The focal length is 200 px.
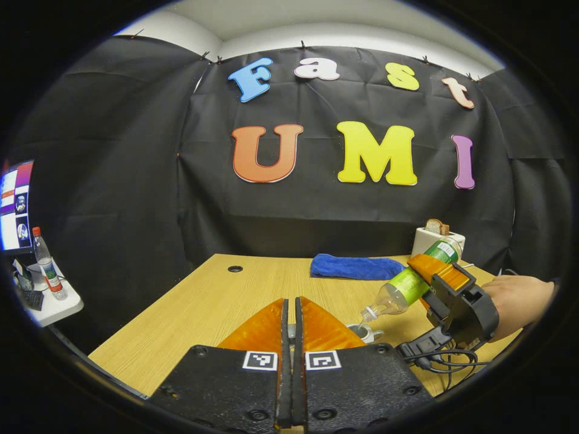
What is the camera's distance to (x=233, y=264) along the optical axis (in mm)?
668

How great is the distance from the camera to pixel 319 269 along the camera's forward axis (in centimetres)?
60.0

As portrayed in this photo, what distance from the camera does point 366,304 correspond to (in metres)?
0.411

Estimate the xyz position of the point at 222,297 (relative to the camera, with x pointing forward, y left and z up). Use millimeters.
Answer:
(435, 173, -234)

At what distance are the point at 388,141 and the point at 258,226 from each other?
0.674 metres

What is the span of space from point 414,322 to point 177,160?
1.066m

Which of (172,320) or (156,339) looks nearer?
(156,339)

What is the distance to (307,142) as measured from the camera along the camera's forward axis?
73.7 centimetres

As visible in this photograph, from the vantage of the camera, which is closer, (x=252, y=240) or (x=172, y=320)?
(x=172, y=320)

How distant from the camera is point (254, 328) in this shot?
3.71 inches

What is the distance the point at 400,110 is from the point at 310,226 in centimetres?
74.0

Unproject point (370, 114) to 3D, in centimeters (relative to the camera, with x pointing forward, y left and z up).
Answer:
(67.6, -34.8, 50.6)

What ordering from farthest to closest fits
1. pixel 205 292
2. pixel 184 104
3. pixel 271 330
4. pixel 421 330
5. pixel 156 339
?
pixel 184 104 > pixel 205 292 > pixel 421 330 > pixel 156 339 > pixel 271 330

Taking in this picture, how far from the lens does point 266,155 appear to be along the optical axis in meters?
0.760

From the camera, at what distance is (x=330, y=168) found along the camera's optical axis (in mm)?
724

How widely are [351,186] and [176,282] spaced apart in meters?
0.896

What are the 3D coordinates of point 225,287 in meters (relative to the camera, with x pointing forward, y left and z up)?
(0.492, 0.180, -0.227)

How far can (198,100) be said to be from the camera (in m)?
0.744

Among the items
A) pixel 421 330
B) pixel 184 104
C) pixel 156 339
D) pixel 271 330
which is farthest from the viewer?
pixel 184 104

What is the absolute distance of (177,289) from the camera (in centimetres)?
43.6

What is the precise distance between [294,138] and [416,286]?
0.739 metres

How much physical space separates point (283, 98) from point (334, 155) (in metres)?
0.405

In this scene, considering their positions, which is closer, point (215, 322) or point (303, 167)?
point (215, 322)
